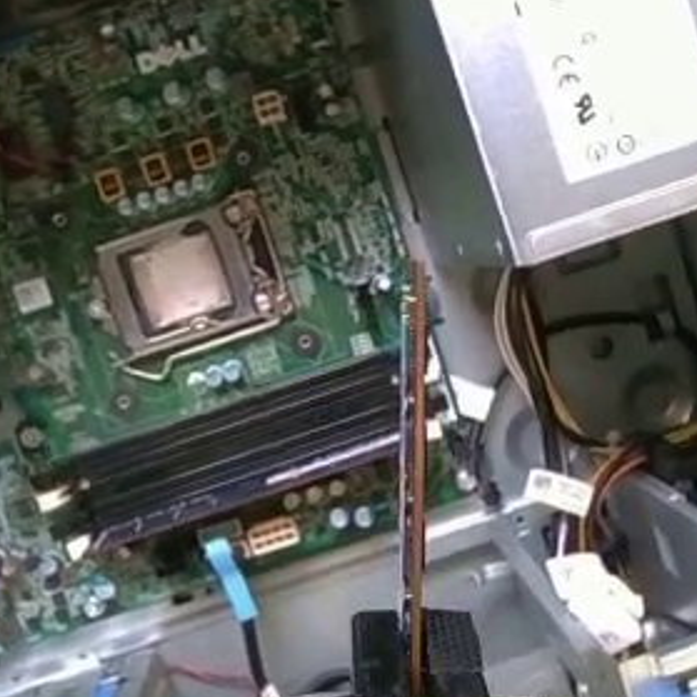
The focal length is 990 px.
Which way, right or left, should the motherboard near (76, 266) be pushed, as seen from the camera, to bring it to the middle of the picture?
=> Right
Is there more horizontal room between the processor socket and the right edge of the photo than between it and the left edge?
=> Yes
